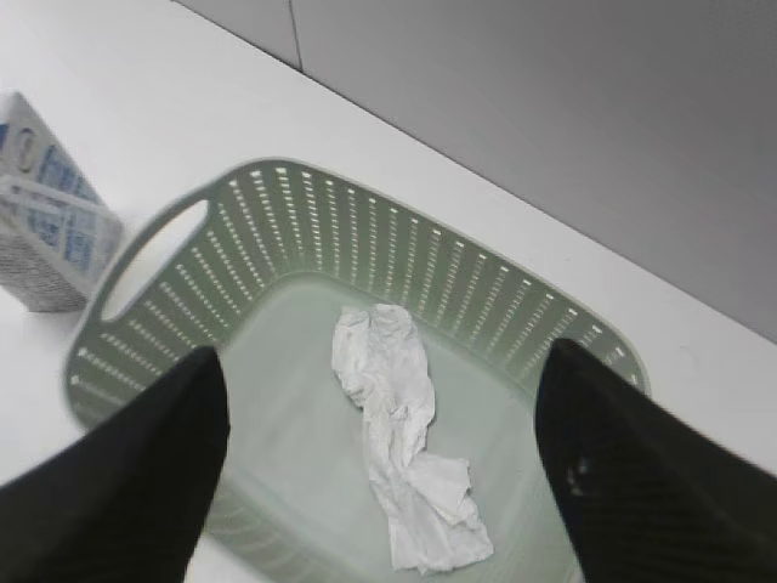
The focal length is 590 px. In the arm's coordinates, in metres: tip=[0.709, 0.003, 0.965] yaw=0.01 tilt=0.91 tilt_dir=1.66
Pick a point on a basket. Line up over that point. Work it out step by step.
Basket: at (293, 243)
Going straight down, the gripper lands at: (417, 500)
Gap right in the image ≈ -0.063 m
Gap up in the image ≈ 0.134 m
Image right, in the arm's axes = (cos(yaw), sin(yaw)) = (cos(0.01), sin(0.01)) = (1.000, 0.010)
Image up, in the arm's axes = (-sin(yaw), cos(yaw)) = (-0.010, 1.000)
Move = gap right × image right + gap up × image up = -0.063 × (1.000, 0.010) + 0.134 × (-0.010, 1.000) = (-0.064, 0.133) m
Target = tip + move = (0.709, 0.003) + (-0.064, 0.133) = (0.645, 0.136) m
Length of the move = √((-0.064)² + 0.133²) = 0.148 m
Lined up already (within 0.02 m)? 0.148 ≥ 0.02, so no
